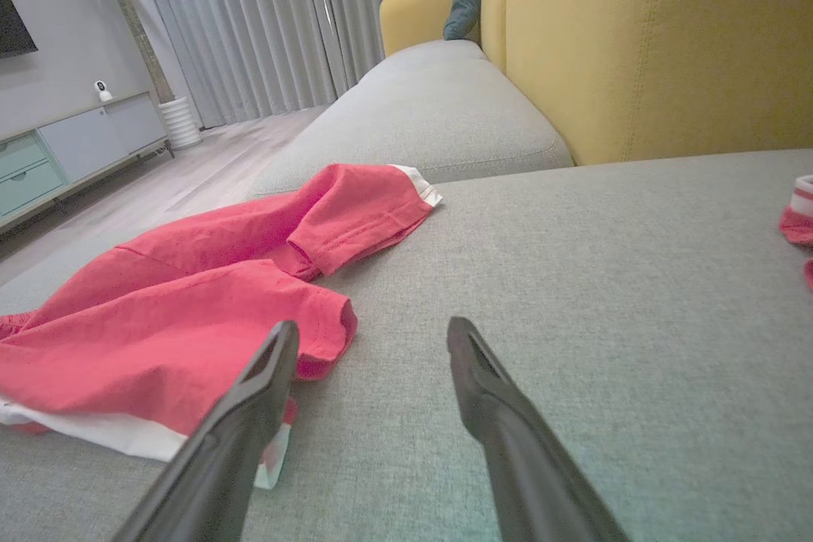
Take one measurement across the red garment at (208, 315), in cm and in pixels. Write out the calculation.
Physical size ~ 27.6 cm
Edges: (12, 399), (413, 229)
Apparent size = sqrt((413 - 12)**2 + (399 - 229)**2) = 436 px
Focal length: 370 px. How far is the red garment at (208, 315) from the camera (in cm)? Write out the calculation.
Depth = focal length * physical size / apparent size = 370 * 27.6 / 436 = 23.4 cm
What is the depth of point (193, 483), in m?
0.061
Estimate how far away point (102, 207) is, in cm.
217.3
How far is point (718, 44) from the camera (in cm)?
36.7
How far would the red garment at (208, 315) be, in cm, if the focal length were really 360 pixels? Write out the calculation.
Depth = focal length * physical size / apparent size = 360 * 27.6 / 436 = 22.8 cm
